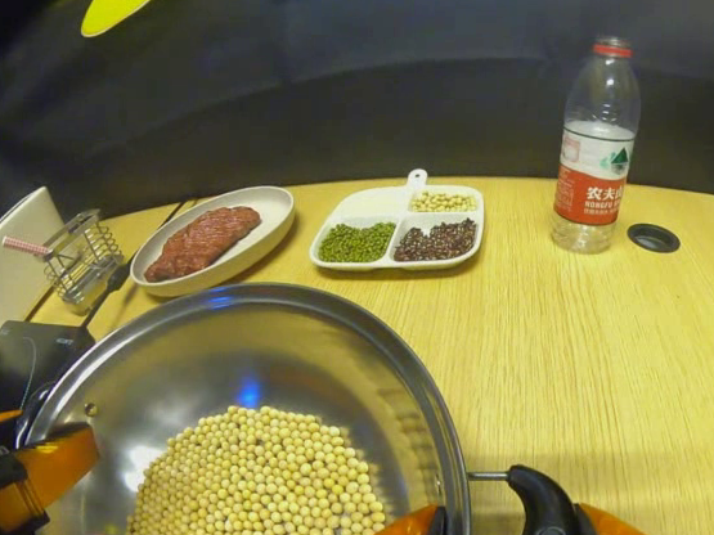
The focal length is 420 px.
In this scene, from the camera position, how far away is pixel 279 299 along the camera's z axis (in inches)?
9.09

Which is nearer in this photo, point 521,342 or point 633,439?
point 633,439

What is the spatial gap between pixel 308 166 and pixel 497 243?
0.312 metres

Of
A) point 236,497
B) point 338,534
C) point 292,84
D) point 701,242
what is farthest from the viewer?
point 292,84

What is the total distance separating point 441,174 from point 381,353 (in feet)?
1.281

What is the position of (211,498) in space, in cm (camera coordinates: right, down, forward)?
(-9.6, 13.6, 19.4)

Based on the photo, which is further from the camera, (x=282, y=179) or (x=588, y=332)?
(x=282, y=179)

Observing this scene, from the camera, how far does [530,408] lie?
212mm

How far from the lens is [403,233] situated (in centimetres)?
39.3

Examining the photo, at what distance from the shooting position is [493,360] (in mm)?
252

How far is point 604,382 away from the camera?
21.2 cm

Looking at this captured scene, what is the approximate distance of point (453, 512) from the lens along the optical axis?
0.110 metres

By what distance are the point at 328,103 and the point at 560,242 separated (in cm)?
34.8

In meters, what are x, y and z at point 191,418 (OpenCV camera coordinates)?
(-0.119, 0.102, 0.247)

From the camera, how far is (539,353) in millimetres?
248

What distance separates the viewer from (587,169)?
11.46 inches

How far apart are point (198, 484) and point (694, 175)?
0.622 metres

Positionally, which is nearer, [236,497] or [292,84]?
[236,497]

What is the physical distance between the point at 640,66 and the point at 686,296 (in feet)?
1.032

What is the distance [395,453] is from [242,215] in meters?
0.396

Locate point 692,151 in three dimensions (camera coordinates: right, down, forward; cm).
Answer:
(38.7, -19.4, 37.4)

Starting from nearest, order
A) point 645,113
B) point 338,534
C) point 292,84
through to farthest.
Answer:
point 338,534, point 645,113, point 292,84

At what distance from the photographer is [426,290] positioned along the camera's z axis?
33.3 cm
